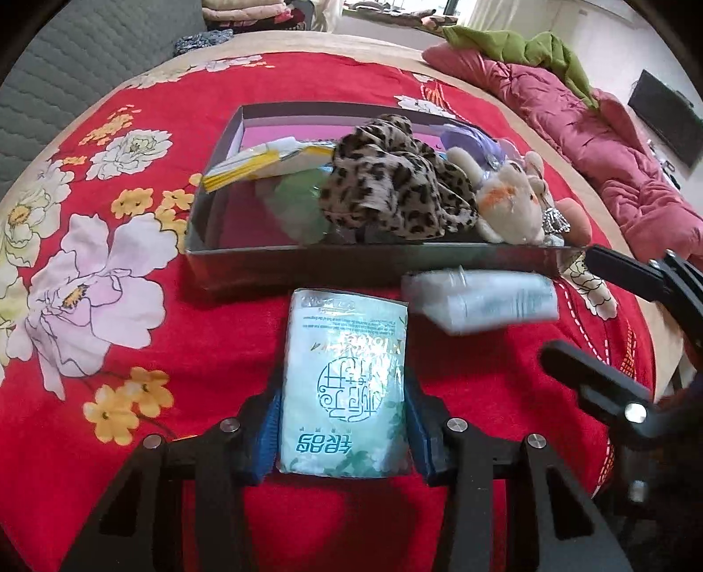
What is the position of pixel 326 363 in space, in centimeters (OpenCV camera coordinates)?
(-0.9, 2.9, 9.8)

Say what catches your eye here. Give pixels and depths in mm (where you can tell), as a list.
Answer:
- shallow grey box [307, 260]: 128 mm
- green tissue pack [345, 388]: 95 mm
- leopard-print cloth [396, 193]: 100 mm
- pink quilt [586, 140]

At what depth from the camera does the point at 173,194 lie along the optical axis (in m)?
0.166

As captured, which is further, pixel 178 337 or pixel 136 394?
pixel 178 337

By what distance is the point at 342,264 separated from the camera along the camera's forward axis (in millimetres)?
135

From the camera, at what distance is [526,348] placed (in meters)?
0.154

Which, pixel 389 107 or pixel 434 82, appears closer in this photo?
pixel 389 107

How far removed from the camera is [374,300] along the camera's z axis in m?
0.119

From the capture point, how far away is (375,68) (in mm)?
439

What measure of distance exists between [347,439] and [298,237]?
108mm

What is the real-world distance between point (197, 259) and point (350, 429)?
100 mm

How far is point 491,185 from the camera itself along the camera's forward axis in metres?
0.144

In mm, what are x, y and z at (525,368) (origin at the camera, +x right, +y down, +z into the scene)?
(114, 52, 146)

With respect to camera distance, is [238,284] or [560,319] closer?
[238,284]

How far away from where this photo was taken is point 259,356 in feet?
0.390

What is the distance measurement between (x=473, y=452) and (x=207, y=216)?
6.87 inches

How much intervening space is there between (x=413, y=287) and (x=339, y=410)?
0.247ft

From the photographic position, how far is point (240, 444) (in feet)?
0.222
